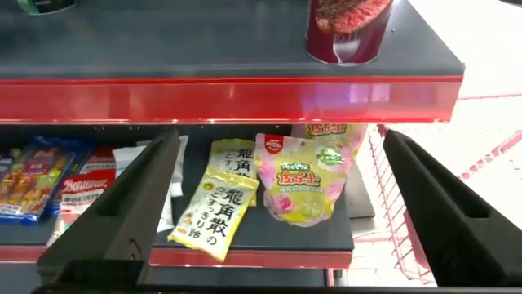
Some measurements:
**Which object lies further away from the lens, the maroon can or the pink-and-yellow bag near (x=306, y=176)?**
The pink-and-yellow bag lies farther out.

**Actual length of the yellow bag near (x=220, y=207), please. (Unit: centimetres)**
Estimated 18.3 cm.

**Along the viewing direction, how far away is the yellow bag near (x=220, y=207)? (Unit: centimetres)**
The yellow bag near (x=220, y=207) sits about 58.3 cm away.

